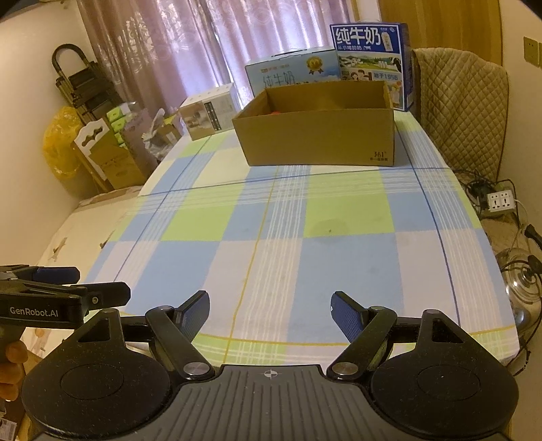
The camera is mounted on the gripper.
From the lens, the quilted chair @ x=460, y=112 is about 62 cm away.
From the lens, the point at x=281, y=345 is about 29 cm away.
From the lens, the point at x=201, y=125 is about 76 cm away.
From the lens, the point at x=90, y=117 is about 140 cm away.
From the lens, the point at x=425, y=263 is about 31 cm away.
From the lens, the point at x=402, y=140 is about 52 cm away.
